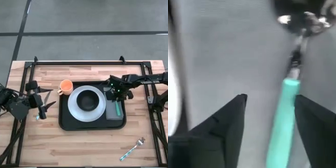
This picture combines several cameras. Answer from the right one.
**Measure the gap from the fingertips to the spoon at (291, 94).**
14 millimetres.

